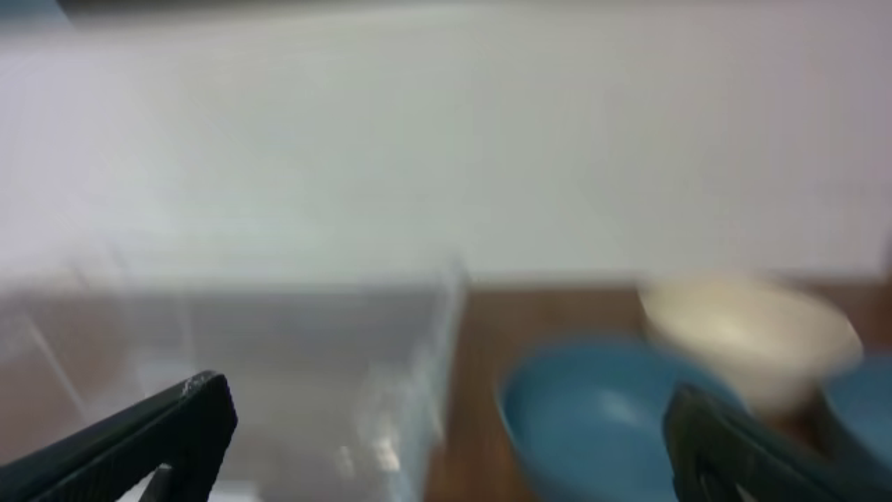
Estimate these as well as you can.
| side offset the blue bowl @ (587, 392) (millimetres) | right 124 |
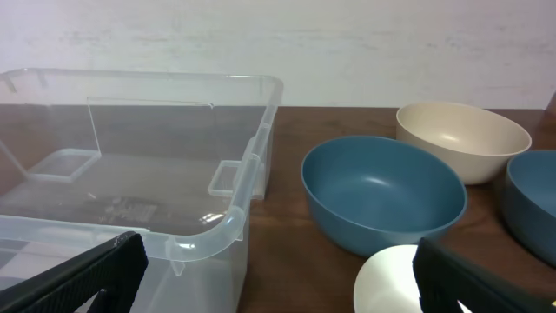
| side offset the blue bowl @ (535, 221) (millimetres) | right 250 |
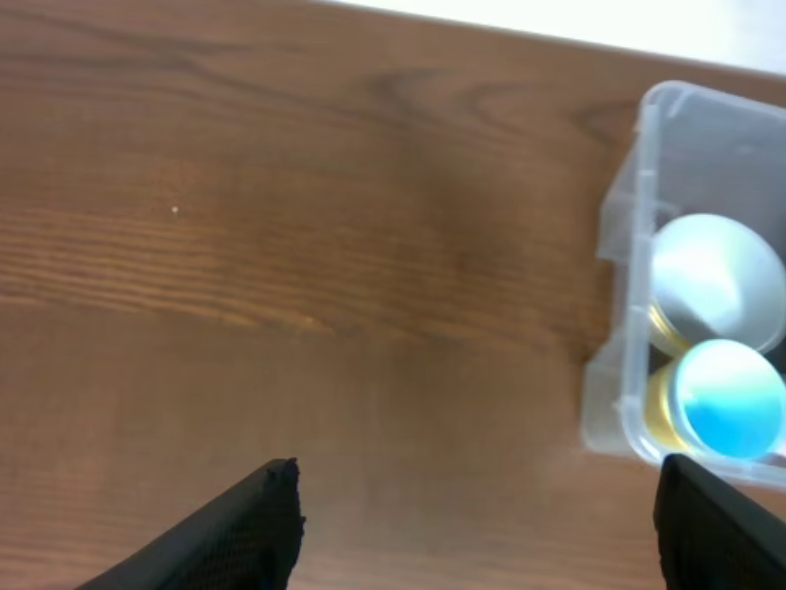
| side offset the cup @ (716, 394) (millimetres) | right 165 |
